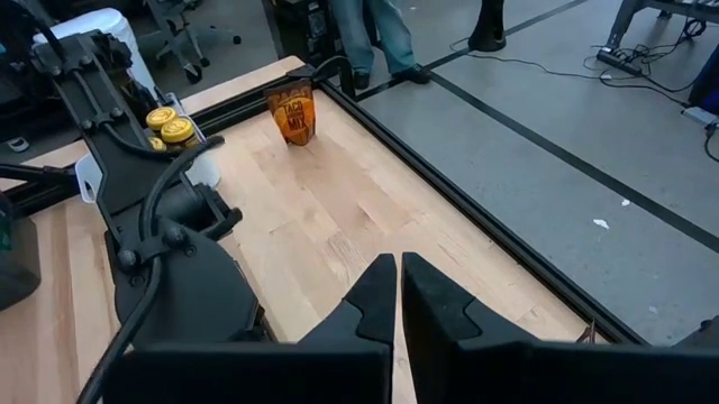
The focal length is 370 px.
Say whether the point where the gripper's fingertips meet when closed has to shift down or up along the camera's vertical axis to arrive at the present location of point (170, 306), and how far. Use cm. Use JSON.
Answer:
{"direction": "down", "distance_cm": 3.3}

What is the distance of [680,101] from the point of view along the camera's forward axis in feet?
6.284

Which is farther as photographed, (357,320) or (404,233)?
(404,233)

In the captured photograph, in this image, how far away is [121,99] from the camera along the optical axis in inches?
11.77

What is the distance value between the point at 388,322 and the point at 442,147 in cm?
189.1

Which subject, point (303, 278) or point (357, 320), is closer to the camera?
point (357, 320)

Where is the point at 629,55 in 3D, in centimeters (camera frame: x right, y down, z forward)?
(164.0, -90.1, 220.4)

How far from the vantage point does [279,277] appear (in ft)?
1.647

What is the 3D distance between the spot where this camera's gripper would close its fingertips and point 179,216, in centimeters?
20.3

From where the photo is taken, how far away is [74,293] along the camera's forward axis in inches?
20.55

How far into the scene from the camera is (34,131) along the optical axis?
234.9 centimetres

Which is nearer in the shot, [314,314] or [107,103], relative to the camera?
[107,103]

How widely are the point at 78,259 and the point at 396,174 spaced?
1.701 ft

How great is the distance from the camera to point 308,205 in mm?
583

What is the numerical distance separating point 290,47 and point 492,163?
5.030ft

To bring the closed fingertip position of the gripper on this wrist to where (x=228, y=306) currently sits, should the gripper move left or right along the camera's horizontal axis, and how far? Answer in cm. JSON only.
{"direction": "left", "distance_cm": 7.8}

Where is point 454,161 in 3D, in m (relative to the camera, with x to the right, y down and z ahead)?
(0.464, -0.209, 1.809)

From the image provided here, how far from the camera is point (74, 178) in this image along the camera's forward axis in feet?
2.129

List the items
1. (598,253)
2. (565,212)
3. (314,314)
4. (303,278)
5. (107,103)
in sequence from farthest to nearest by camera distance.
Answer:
(565,212) → (598,253) → (303,278) → (314,314) → (107,103)

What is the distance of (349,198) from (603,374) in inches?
21.62

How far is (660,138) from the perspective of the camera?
1.759 meters

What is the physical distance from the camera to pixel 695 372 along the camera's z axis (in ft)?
0.118

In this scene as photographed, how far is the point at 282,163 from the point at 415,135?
1423mm

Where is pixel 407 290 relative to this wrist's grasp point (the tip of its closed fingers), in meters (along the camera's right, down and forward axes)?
(0.001, 0.003, -0.018)

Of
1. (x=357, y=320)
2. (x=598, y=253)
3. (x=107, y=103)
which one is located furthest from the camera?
(x=598, y=253)

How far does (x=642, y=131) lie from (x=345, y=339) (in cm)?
226.9

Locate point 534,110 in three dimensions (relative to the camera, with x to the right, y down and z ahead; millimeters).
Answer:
(955, -511, 2001)
